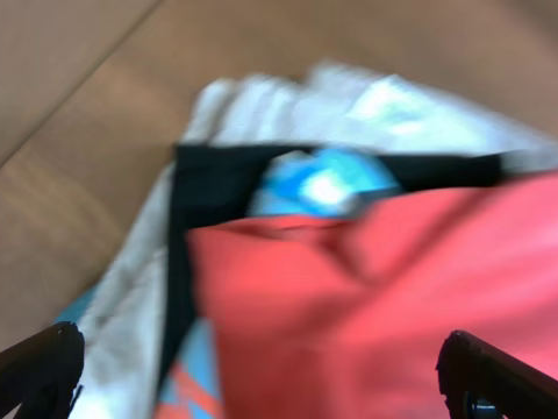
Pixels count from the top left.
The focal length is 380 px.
What is the forward (approach-axis) distance from the jaw tips to the fabric located at (385, 274)?
=> 64 millimetres
Give the lateral move that would center the gripper on the fabric located at (385, 274).
=> 53 millimetres to the right
